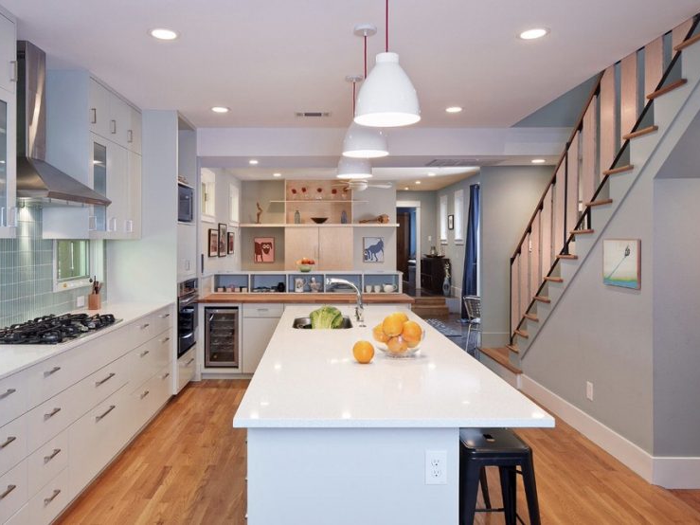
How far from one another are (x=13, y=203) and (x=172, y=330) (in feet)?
7.39

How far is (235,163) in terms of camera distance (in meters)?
5.97

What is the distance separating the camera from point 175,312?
15.9ft

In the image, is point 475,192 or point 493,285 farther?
point 475,192

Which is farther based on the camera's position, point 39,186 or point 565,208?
point 565,208

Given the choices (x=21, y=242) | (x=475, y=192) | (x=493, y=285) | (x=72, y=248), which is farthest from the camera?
(x=475, y=192)

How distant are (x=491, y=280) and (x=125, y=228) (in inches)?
176

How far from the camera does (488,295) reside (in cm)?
703

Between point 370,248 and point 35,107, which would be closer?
point 35,107

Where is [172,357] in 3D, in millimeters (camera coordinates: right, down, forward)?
(-1549, 833, 4833)

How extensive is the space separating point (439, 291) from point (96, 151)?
8.68m

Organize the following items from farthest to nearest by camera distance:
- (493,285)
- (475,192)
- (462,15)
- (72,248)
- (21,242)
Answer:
(475,192) → (493,285) → (72,248) → (21,242) → (462,15)

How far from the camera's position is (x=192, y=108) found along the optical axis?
15.3ft

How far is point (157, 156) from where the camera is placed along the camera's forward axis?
189 inches

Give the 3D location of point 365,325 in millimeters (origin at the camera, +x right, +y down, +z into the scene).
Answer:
(100, 412, 3607)

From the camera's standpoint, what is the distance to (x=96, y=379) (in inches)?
126

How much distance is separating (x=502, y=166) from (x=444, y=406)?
18.2ft

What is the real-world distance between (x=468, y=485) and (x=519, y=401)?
0.40m

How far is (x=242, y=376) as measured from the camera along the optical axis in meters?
5.77

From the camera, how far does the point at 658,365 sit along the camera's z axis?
3185 mm

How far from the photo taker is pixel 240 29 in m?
2.94

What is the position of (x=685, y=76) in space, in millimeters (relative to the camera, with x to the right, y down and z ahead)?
(1745, -969, 2854)

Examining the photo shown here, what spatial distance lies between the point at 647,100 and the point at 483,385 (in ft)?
7.28
